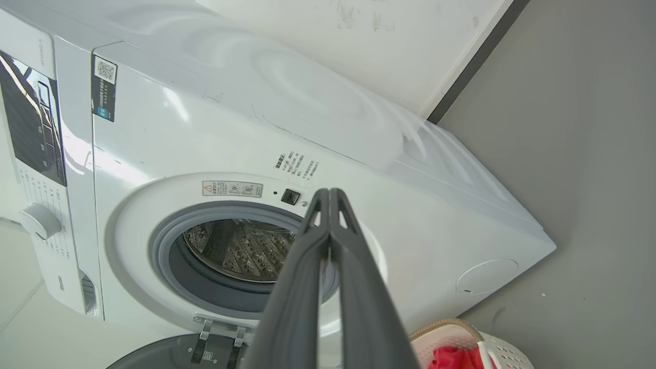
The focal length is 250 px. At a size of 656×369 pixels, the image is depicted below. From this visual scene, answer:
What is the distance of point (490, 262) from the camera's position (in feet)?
1.442

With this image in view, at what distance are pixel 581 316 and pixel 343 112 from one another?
51.6cm

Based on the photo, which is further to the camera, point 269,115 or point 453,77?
point 453,77

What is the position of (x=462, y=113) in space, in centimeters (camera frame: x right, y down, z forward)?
(44.9, -23.0, 83.2)

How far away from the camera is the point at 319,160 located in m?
0.307

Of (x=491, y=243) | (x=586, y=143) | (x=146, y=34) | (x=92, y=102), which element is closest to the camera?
(x=92, y=102)

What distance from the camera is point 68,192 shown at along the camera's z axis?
0.334 metres

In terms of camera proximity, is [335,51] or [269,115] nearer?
[269,115]

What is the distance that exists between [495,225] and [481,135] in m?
0.429

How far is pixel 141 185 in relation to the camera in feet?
1.059

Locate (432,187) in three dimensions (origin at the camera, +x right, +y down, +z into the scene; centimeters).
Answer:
(15.4, 0.8, 36.6)

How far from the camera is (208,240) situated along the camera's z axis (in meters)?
0.716

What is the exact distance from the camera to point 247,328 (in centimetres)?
57.7

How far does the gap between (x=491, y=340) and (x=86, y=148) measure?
24.93 inches

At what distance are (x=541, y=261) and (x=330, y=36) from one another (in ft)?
2.588

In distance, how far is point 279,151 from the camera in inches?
11.74

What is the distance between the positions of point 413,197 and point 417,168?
0.073 metres

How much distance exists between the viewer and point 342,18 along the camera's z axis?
2.462ft

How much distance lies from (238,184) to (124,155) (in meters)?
0.136

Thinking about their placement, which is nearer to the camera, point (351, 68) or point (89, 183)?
point (89, 183)

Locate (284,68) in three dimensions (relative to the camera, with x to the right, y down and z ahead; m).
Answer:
(-0.082, -0.220, 0.490)

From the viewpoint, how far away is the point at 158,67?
264 millimetres

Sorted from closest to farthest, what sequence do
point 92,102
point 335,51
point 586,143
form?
point 92,102 < point 586,143 < point 335,51
